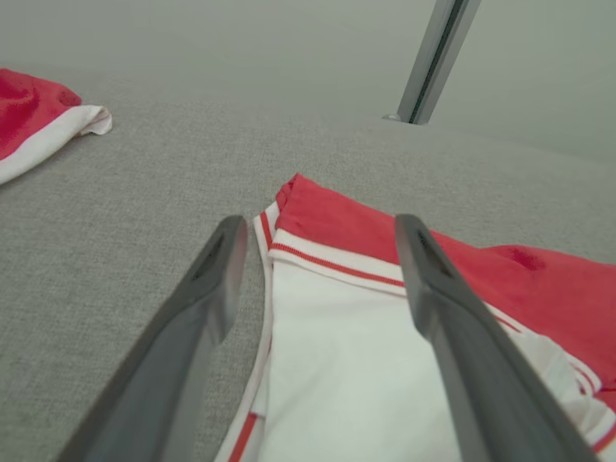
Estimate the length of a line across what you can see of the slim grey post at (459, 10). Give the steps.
Real size ≈ 6.4 cm
Edges: (436, 1), (473, 16)
Size in pixels = √((473 − 436)² + (16 − 1)²) = 40 px
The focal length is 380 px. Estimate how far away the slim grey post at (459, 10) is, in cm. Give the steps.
Distance from the camera = focal length × real size / size in pixels = 380 × 6.4 / 40 = 60.8 cm
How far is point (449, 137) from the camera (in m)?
0.401
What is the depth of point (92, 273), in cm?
17.5
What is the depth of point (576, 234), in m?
0.284
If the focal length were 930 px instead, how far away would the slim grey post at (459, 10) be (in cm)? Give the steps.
Distance from the camera = focal length × real size / size in pixels = 930 × 6.4 / 40 = 148.8 cm
